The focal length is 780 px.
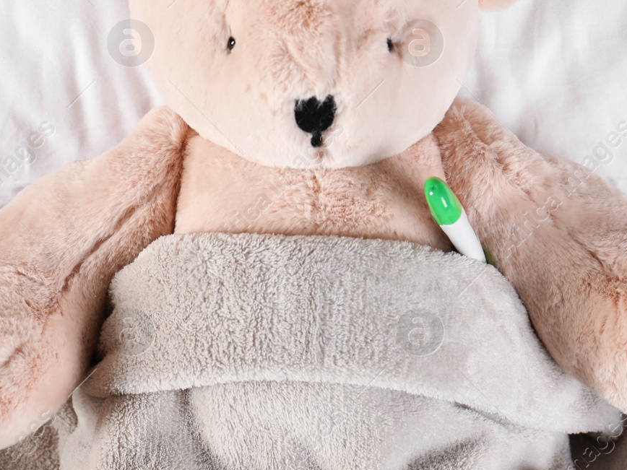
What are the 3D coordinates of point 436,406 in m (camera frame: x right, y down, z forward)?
(0.09, 0.13, 0.62)

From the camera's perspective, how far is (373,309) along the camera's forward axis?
59cm

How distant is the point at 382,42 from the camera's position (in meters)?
0.56

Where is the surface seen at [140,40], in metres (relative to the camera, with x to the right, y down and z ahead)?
(-0.14, -0.16, 0.63)

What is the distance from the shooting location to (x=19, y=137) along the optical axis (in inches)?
30.7

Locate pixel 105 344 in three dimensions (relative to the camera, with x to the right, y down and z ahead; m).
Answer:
(-0.18, 0.09, 0.65)

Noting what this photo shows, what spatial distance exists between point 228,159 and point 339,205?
106 millimetres

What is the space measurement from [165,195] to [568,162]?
0.37 metres

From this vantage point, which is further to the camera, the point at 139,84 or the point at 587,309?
the point at 139,84

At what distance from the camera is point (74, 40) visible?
760 millimetres

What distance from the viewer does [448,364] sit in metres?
0.60

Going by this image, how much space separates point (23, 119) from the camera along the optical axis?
0.77 m

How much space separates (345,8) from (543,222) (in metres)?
0.26

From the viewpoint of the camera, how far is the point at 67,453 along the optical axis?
0.72m

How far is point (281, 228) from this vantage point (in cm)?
63

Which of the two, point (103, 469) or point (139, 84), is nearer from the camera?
point (103, 469)

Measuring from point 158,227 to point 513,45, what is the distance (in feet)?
1.32

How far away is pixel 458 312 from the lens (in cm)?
62

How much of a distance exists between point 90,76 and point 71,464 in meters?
0.37

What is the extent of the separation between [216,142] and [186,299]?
13 cm

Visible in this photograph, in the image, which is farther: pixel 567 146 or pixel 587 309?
pixel 567 146
